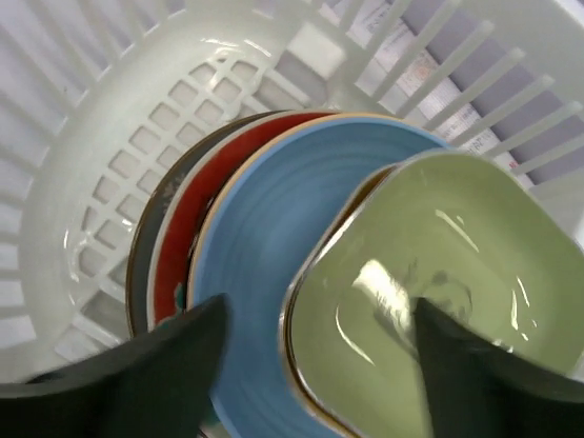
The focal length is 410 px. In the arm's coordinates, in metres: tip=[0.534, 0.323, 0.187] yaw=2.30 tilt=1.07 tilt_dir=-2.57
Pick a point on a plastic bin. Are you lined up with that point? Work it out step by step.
Plastic bin: at (113, 84)
Going straight down, the gripper lands at: (299, 308)
Offset right in the image ≈ -0.109 m
Offset up in the image ≈ 0.145 m
Image right, in the arm's axes = (cos(yaw), sin(yaw)) = (cos(2.30), sin(2.30)) = (-0.666, 0.746)
Image up, in the arm's axes = (-sin(yaw), cos(yaw)) = (-0.746, -0.666)
Move = offset right × image right + offset up × image up = -0.109 × (-0.666, 0.746) + 0.145 × (-0.746, -0.666) = (-0.036, -0.178) m
Target = tip + move = (0.534, 0.323) + (-0.036, -0.178) = (0.498, 0.145) m
Length of the move = √((-0.036)² + (-0.178)²) = 0.182 m
Lined up (within 0.02 m)? 0.182 ≥ 0.02, so no
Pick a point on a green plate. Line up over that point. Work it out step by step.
Green plate: at (449, 232)
Going straight down, the gripper lands at: (299, 308)
Offset right in the image ≈ 0.070 m
Offset up in the image ≈ 0.038 m
Image right, in the arm's axes = (cos(yaw), sin(yaw)) = (cos(2.30), sin(2.30)) = (-0.666, 0.746)
Image up, in the arm's axes = (-sin(yaw), cos(yaw)) = (-0.746, -0.666)
Move = offset right × image right + offset up × image up = 0.070 × (-0.666, 0.746) + 0.038 × (-0.746, -0.666) = (-0.075, 0.027) m
Target = tip + move = (0.534, 0.323) + (-0.075, 0.027) = (0.459, 0.350) m
Length of the move = √((-0.075)² + 0.027²) = 0.080 m
Lined up before the move (within 0.02 m)? 0.080 ≥ 0.02, so no
